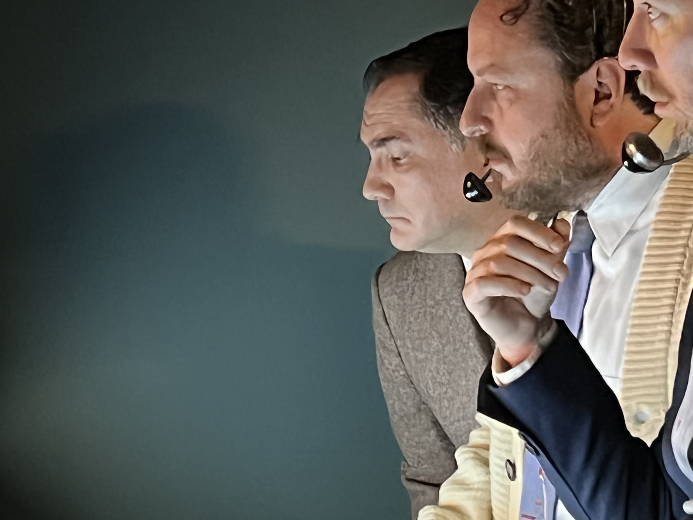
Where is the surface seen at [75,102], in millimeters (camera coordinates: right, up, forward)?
(-392, 227, 1691)

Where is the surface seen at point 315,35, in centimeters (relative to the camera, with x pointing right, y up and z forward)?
(-5, 34, 175)

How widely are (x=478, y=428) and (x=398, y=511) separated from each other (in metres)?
0.32

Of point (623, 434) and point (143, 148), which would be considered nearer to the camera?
point (623, 434)

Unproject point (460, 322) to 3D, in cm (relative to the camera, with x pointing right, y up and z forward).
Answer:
(17, -9, 167)

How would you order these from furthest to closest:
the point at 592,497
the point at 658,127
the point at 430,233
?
1. the point at 430,233
2. the point at 658,127
3. the point at 592,497

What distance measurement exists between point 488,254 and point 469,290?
4 cm

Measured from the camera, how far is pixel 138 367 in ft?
5.71

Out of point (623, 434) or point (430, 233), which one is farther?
point (430, 233)

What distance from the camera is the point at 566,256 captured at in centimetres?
137

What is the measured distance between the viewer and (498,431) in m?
1.40

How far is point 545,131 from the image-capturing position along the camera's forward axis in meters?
1.44

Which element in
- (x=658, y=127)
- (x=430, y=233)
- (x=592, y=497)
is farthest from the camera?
(x=430, y=233)

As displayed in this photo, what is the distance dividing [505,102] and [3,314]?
0.78 metres

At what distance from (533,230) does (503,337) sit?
0.10 metres

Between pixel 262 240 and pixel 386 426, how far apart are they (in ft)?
1.18

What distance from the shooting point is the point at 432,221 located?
1684mm

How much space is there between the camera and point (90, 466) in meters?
1.73

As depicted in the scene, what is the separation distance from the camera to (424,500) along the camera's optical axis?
5.64ft

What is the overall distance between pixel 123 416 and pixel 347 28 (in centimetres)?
67

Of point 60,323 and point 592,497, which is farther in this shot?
point 60,323

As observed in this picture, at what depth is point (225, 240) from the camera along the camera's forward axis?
5.75ft

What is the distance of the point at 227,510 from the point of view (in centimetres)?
179
